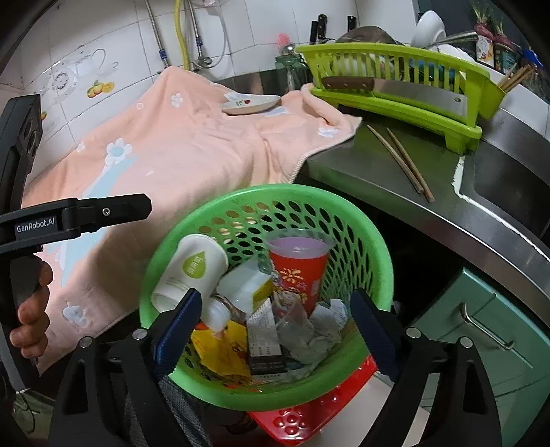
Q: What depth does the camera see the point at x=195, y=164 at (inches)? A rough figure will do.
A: about 12 inches
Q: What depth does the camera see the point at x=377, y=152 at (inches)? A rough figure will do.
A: about 11 inches
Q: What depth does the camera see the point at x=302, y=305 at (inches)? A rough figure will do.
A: about 10 inches
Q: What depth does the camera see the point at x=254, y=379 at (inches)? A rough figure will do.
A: about 7 inches
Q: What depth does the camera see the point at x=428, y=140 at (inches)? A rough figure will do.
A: about 11 inches
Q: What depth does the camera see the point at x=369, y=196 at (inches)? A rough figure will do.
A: about 9 inches
